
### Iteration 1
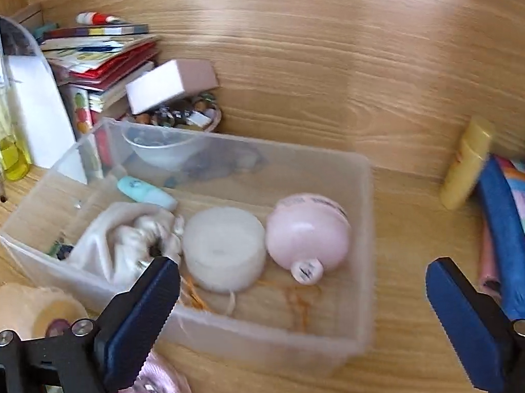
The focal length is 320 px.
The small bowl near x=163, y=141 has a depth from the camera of 27 cm.

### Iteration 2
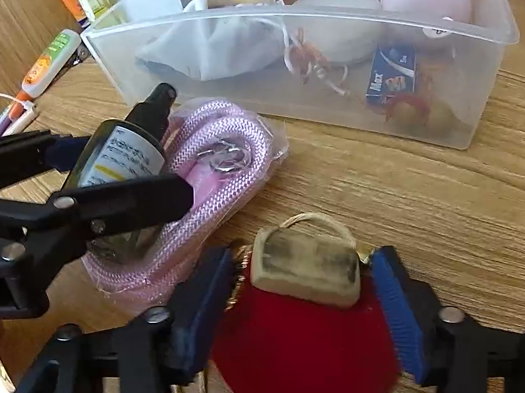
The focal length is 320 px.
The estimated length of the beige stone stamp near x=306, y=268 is 4 cm.
